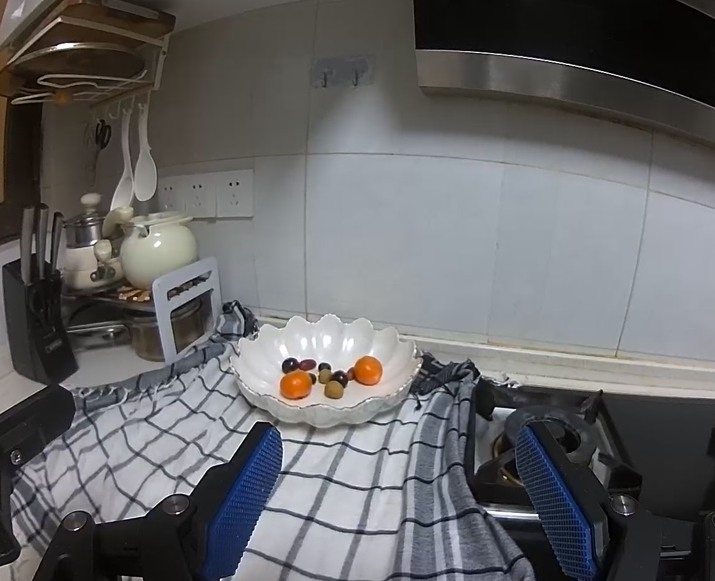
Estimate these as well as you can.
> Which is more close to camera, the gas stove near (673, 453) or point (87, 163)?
I'd say the gas stove near (673, 453).
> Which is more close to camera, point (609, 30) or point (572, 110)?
I'd say point (609, 30).
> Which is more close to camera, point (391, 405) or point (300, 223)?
I'd say point (391, 405).
